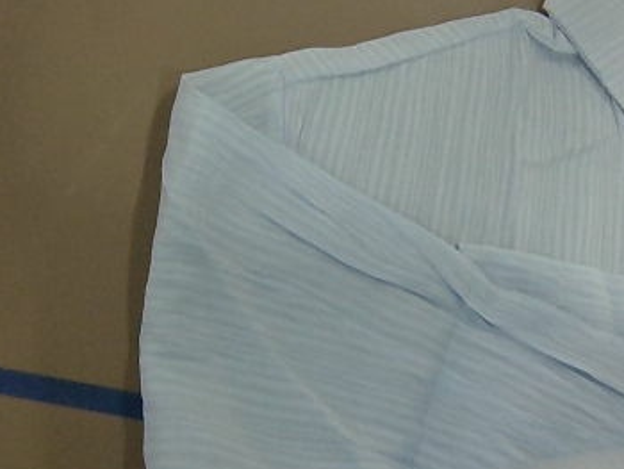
What is the distance between the camera and the spot at pixel (423, 182) (centimeters)?
=> About 39.8 centimetres.
I'd like the distance from the camera to the spot at pixel (180, 353). (Unit: centimeters)
=> About 35.0 centimetres.
The spot at pixel (36, 188) and the spot at pixel (608, 209): which of them is farther from the lens?
=> The spot at pixel (608, 209).
What's the range from the camera to the spot at pixel (245, 225) (centimeters)?
=> About 37.1 centimetres.
